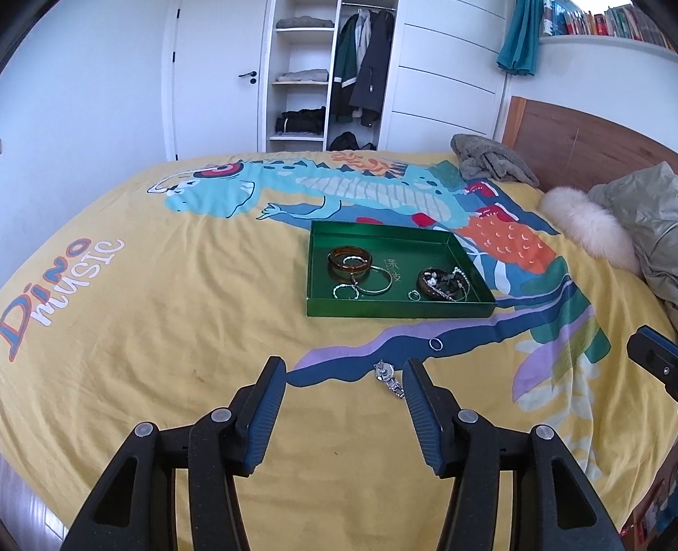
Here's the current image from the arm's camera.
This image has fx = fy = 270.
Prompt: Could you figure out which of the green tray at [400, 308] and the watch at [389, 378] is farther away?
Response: the green tray

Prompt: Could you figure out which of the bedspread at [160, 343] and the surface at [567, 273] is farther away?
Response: the surface at [567, 273]

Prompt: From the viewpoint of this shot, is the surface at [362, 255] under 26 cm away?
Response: no

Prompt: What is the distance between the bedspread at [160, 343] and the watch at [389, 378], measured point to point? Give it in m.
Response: 0.304 m

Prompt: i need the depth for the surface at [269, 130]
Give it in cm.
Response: 153.1 cm

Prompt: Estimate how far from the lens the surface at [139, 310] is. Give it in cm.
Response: 34.2 cm

